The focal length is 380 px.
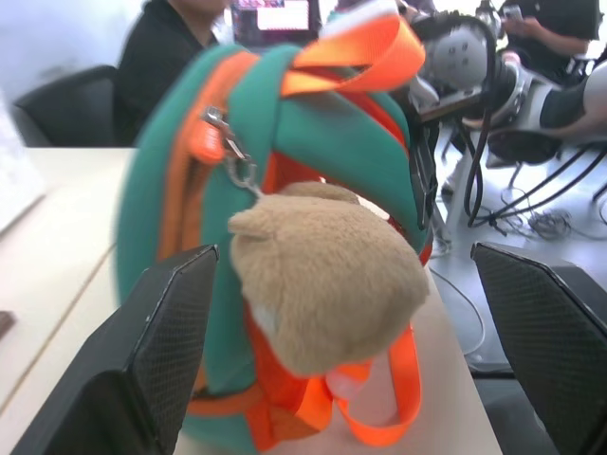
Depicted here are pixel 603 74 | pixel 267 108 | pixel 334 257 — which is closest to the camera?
pixel 334 257

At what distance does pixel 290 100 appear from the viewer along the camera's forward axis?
0.154m

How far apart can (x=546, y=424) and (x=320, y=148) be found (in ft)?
0.386

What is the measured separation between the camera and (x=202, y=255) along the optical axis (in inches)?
3.55

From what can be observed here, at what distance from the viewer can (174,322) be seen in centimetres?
7.0

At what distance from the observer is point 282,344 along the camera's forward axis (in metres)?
0.110

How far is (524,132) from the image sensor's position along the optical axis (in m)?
0.358

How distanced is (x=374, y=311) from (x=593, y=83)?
338 mm

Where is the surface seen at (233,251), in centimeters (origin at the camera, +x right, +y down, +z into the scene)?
(-2.2, 0.7, 11.7)

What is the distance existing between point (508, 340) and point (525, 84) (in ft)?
1.091

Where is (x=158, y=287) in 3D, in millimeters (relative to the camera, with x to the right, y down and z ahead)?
(-27, 11, 71)

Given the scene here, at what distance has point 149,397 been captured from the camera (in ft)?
0.197

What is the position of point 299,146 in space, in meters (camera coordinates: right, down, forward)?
(-0.002, -0.034, 0.154)

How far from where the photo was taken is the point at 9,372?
305mm

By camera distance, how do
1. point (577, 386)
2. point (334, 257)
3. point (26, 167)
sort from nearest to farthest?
point (577, 386) < point (334, 257) < point (26, 167)

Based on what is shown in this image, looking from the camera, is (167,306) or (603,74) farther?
(603,74)

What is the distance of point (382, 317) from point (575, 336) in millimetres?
53

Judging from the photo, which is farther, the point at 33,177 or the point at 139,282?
the point at 33,177

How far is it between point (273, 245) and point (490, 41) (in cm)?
26.3

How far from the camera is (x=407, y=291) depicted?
0.112 m

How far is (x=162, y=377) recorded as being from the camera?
2.54 inches

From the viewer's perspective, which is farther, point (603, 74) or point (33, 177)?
point (33, 177)

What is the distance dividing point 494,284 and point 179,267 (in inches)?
2.97
